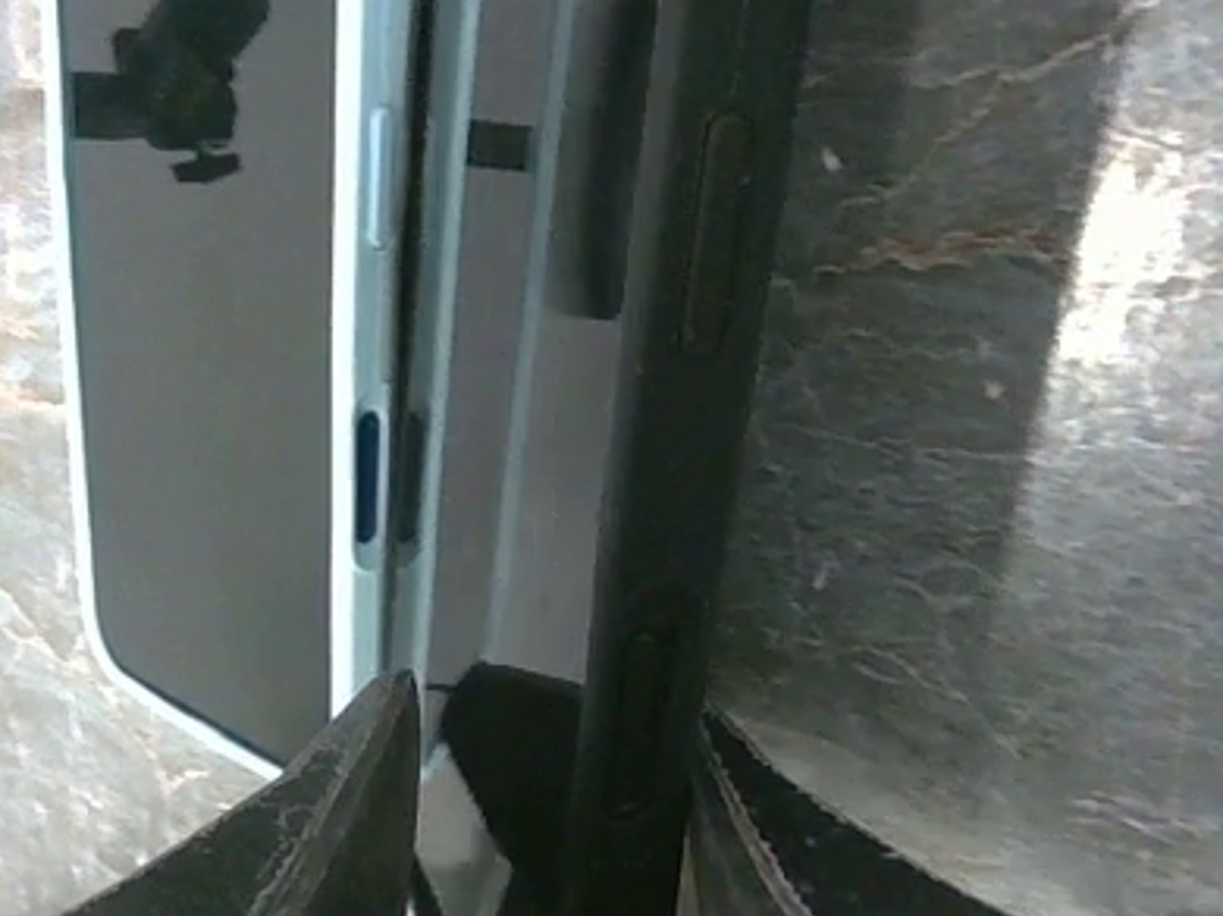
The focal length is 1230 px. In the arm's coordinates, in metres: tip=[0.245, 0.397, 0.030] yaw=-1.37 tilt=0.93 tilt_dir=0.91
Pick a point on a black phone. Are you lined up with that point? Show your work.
Black phone: at (553, 635)
Going straight down, the gripper lands at: (564, 690)
Gap right in the picture ≈ -0.003 m
Gap up in the picture ≈ 0.007 m
Picture right, in the arm's axes = (cos(yaw), sin(yaw)) = (cos(-1.37), sin(-1.37)) = (0.199, -0.980)
Picture up, in the arm's axes = (-sin(yaw), cos(yaw)) = (0.980, 0.199)
Move = gap right × picture right + gap up × picture up = -0.003 × (0.199, -0.980) + 0.007 × (0.980, 0.199) = (0.006, 0.004) m
Goal = tip + move = (0.245, 0.397) + (0.006, 0.004) = (0.251, 0.401) m
Length of the move = √(0.006² + 0.004²) = 0.007 m
Lined up (within 0.02 m)? 0.007 < 0.02, so yes
